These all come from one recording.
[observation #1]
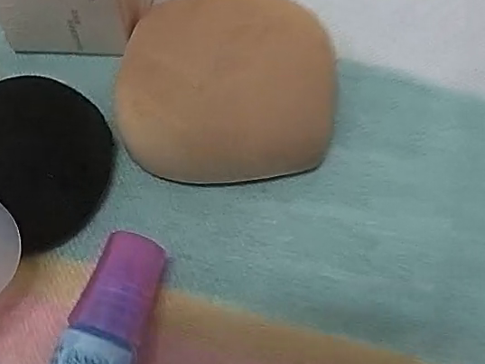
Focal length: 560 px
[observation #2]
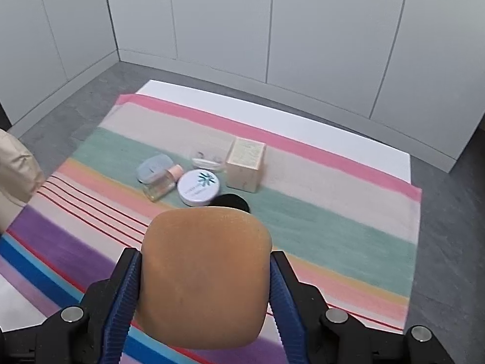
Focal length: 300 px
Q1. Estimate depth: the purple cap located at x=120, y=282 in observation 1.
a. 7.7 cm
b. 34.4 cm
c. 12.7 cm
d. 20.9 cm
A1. c

